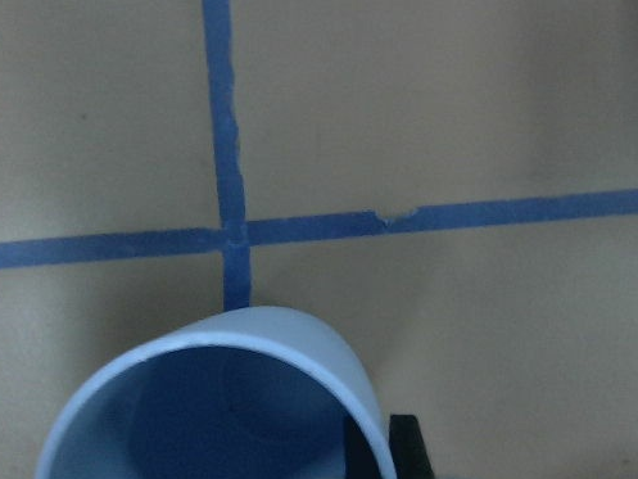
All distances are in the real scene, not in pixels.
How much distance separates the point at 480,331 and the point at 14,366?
180mm

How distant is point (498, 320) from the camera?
234 millimetres

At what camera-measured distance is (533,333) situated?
0.770ft

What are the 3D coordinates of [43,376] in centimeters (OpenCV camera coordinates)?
(-10.5, 5.2, 22.9)

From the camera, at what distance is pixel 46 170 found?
222 mm

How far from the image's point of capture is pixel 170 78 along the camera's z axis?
8.69 inches

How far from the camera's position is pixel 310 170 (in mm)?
225

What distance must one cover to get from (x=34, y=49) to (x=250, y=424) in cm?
15.8

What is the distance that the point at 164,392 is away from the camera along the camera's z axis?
191mm

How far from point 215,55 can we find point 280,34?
25 millimetres

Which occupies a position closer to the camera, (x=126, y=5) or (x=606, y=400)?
(x=126, y=5)

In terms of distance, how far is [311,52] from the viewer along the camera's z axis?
22.1cm

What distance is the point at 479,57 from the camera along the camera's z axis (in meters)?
0.223

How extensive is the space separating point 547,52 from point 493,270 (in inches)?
3.38

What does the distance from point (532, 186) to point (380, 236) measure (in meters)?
0.062

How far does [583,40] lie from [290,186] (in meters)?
0.125

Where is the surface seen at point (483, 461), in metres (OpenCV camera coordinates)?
(0.066, 0.090, 0.239)

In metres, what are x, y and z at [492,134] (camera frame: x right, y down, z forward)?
(0.066, -0.040, 0.226)

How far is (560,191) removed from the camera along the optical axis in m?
0.230
